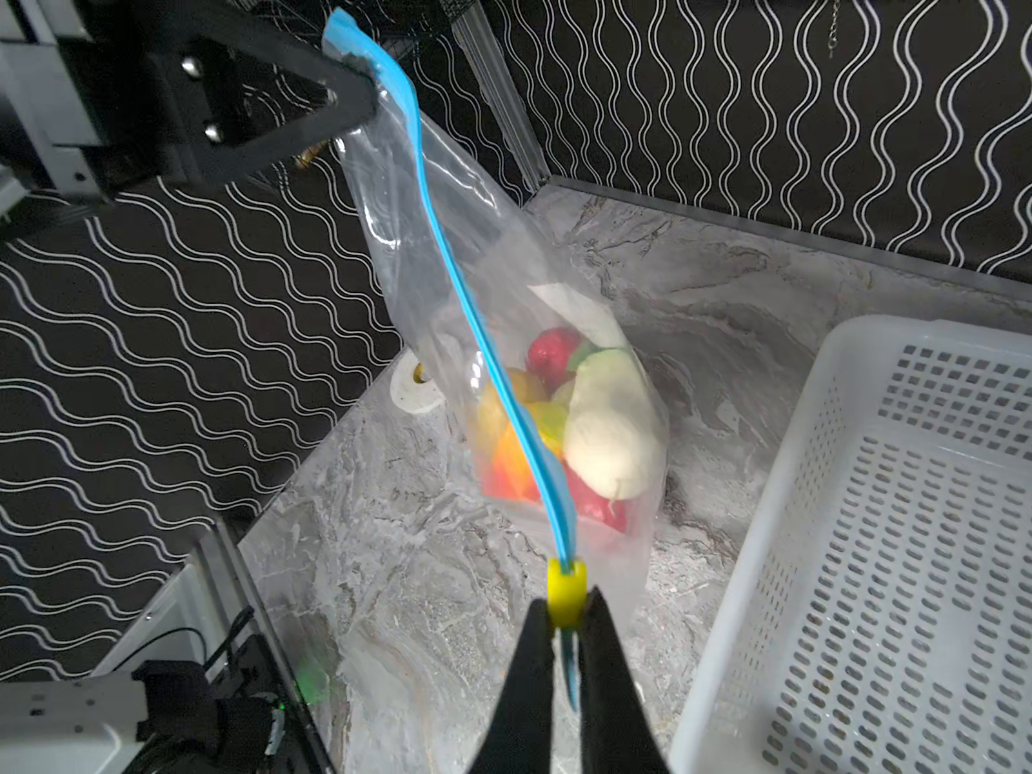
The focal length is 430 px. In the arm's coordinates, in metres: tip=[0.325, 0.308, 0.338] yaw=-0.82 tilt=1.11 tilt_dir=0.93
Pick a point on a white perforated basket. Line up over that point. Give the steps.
White perforated basket: pixel (964, 619)
Where the gripper would land: (698, 674)
Error right in the picture ≈ 0.189 m
Error up in the picture ≈ 0.028 m
Picture right, in the arm's axes = (cos(yaw), sin(yaw)) = (cos(-0.82), sin(-0.82)) = (0.682, -0.731)
Picture up, in the arm's axes = (-sin(yaw), cos(yaw)) = (0.731, 0.682)
Move = error right · picture right + error up · picture up = 0.189 · (0.682, -0.731) + 0.028 · (0.731, 0.682) = (0.149, -0.119) m
Target = tip + move = (0.325, 0.308) + (0.149, -0.119) = (0.474, 0.189) m
Distance to move = √(0.149² + (-0.119)²) = 0.191 m
Already lined up (within 0.02 m)? 0.191 ≥ 0.02, so no
